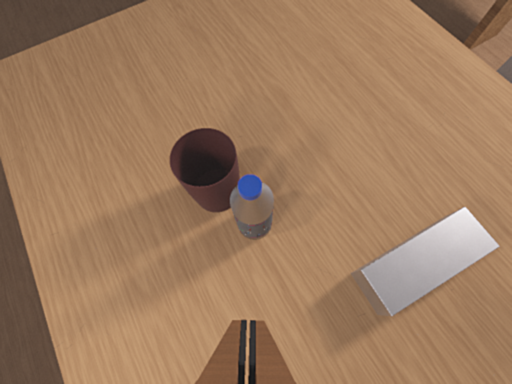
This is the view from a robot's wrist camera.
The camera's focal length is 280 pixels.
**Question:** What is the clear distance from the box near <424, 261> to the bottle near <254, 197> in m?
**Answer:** 0.151

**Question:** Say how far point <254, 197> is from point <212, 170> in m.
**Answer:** 0.217

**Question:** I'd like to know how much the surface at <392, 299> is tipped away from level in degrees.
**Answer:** 0

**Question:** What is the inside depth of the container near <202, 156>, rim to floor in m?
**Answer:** 0.128

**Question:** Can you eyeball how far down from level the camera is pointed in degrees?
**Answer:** 68

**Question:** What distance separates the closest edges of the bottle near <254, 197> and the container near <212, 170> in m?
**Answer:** 0.015

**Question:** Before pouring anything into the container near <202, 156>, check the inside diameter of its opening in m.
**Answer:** 0.095

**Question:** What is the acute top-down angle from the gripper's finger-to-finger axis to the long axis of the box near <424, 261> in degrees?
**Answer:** 30

